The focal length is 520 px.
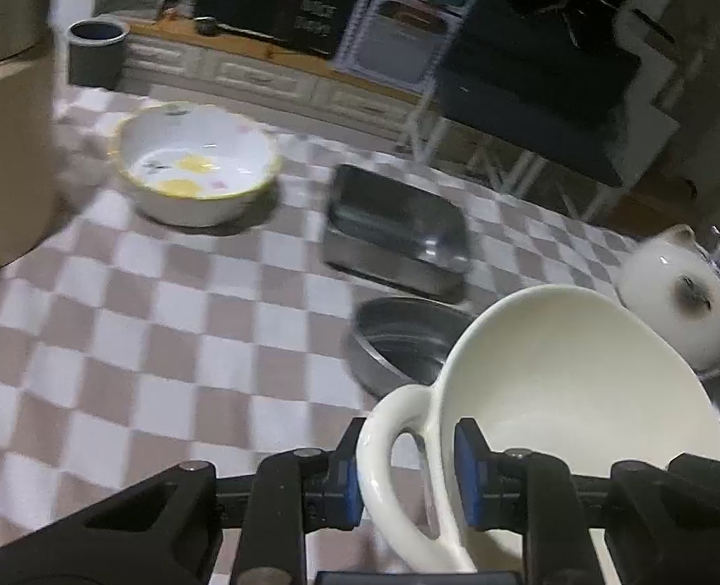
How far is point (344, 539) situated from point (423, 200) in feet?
1.05

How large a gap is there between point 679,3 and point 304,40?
1583 millimetres

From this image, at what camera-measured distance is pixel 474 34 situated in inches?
69.20

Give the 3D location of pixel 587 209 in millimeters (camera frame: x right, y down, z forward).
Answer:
(940, -355, 2010)

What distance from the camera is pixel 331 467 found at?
0.355 feet

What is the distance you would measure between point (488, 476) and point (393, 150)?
2103 millimetres

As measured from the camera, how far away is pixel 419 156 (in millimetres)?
1934

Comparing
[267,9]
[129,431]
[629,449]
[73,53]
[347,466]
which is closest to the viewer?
[347,466]

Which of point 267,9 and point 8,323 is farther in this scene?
point 267,9

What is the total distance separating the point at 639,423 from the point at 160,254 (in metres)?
0.35

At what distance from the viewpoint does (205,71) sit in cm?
188.3

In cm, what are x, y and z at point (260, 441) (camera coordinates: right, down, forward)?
(-6.3, 9.3, 31.4)

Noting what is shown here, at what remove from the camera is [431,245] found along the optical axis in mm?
507

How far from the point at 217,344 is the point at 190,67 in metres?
1.87

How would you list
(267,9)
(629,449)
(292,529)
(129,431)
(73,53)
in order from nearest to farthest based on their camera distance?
(292,529)
(629,449)
(129,431)
(73,53)
(267,9)

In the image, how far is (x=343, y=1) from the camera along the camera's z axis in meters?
1.77

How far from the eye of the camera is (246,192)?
404 mm

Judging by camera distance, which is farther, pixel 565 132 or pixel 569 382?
pixel 565 132

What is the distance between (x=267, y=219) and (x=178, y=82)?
1773mm

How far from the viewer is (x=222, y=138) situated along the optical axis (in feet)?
1.56

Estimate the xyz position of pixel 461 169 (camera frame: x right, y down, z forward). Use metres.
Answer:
(0.430, -0.533, 2.180)

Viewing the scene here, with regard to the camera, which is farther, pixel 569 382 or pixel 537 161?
pixel 537 161

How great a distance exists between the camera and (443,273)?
427 mm
